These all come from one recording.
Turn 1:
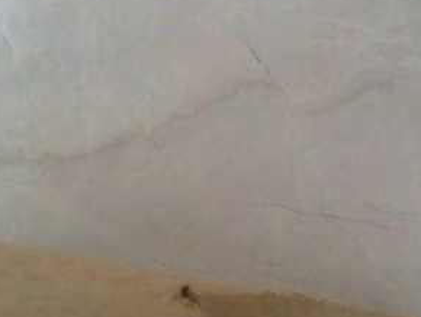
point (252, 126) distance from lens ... 275 mm
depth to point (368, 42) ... 255 mm
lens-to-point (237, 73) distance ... 284 mm
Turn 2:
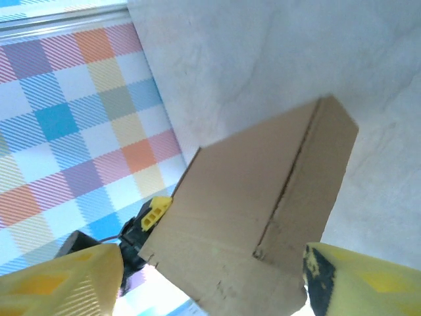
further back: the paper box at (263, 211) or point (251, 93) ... Point (251, 93)
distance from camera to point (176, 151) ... 874 mm
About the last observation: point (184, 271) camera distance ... 251 mm
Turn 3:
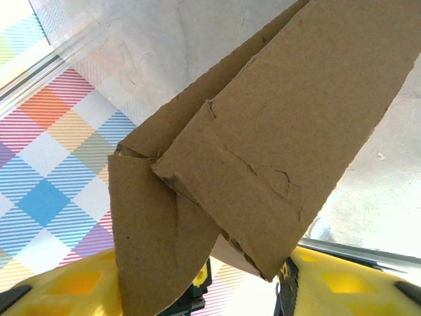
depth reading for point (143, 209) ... 79 mm
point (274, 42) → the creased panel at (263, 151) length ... 38 mm
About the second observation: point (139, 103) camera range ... 814 mm
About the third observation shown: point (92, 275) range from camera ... 71 mm
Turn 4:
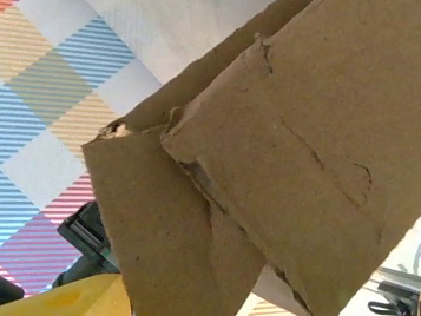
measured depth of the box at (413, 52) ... 100 mm
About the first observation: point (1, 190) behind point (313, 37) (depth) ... 76 mm
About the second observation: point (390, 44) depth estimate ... 223 mm
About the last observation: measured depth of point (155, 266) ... 87 mm
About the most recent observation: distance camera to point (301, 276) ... 90 mm
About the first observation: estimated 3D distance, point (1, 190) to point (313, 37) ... 199 mm
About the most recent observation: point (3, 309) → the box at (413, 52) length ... 95 mm
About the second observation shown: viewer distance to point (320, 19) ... 268 mm
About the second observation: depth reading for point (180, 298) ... 888 mm
